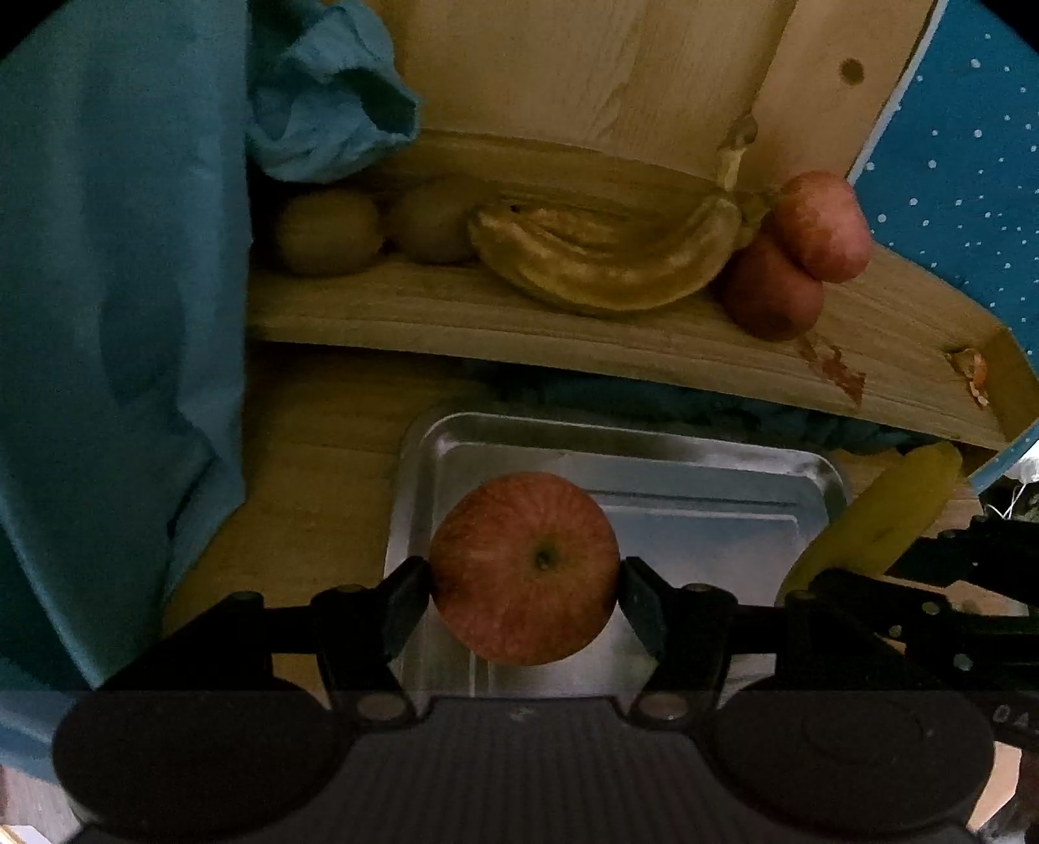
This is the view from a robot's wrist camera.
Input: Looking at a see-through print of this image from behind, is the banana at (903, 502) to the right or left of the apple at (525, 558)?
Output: left
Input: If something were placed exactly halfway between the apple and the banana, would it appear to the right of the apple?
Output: yes
